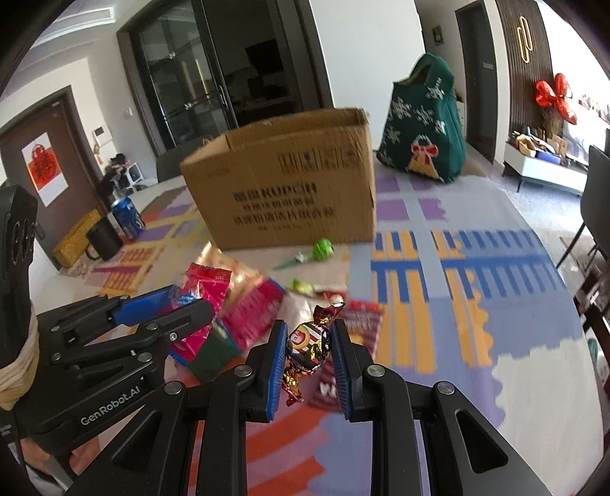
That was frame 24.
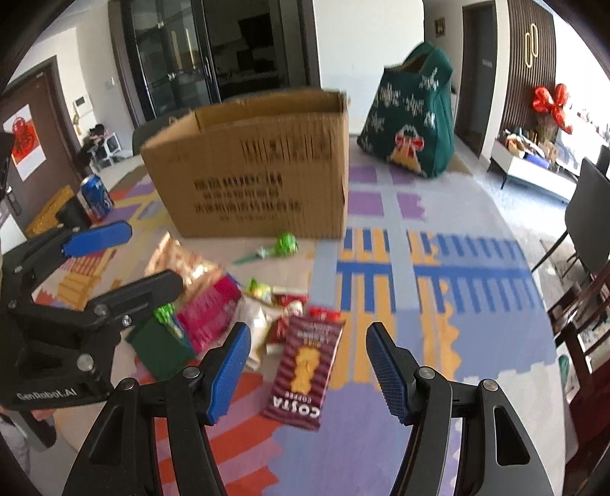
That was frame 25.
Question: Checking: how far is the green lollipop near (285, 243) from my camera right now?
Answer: 0.252 m

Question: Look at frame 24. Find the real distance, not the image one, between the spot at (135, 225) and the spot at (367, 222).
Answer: 0.551 m

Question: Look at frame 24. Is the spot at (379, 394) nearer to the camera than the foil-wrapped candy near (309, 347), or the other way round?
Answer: The spot at (379, 394)

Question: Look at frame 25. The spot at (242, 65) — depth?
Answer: 2.486 m

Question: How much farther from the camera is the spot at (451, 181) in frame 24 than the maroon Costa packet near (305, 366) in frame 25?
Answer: 0.194 m

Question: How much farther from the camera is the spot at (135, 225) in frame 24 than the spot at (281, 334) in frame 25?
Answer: 0.284 m

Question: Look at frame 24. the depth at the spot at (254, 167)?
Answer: 0.238 m

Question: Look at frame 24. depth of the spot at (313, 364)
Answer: 0.105 m

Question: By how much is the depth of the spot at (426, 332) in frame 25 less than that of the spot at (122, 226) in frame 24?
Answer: 0.261 m

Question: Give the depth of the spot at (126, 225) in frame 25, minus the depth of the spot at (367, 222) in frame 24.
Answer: -0.134 m

